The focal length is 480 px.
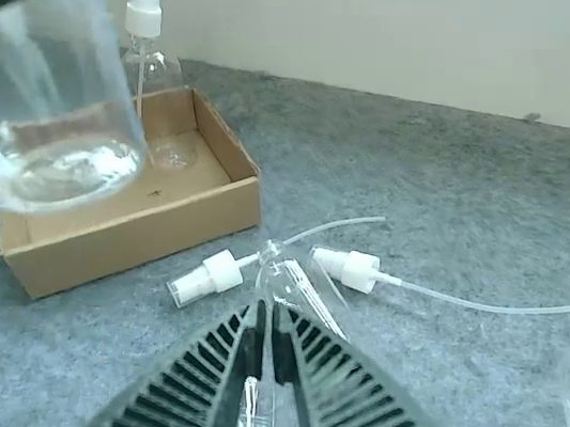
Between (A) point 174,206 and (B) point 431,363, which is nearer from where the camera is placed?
(B) point 431,363

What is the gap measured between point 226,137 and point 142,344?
0.533 feet

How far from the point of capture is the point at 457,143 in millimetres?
406

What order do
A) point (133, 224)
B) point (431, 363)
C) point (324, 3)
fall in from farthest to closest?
point (324, 3) > point (133, 224) > point (431, 363)

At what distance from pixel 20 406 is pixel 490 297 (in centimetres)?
26.3

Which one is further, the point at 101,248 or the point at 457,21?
the point at 457,21

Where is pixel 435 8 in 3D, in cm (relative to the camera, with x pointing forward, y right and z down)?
(41.0, 12.9, -17.5)

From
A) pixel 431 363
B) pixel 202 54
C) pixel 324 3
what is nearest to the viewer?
pixel 431 363

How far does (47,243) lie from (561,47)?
0.404 metres

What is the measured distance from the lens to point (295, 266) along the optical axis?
12.22 inches

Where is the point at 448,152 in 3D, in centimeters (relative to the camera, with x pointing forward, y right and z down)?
(39.7, 13.6, -5.1)

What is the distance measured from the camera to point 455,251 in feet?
1.029

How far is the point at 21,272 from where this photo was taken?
0.280 m

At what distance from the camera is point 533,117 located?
0.431m

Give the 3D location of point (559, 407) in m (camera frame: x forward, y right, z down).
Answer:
(0.233, 0.136, 0.096)

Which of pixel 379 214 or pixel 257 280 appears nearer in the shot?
pixel 257 280

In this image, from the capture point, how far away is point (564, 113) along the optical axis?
1.369 ft

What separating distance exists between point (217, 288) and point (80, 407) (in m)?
0.092

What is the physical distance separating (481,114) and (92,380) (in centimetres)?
37.8

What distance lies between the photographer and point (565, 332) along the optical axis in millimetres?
264

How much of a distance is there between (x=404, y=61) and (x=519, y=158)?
0.461ft

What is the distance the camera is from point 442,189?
0.362m

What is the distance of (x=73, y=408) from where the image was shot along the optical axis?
0.246m
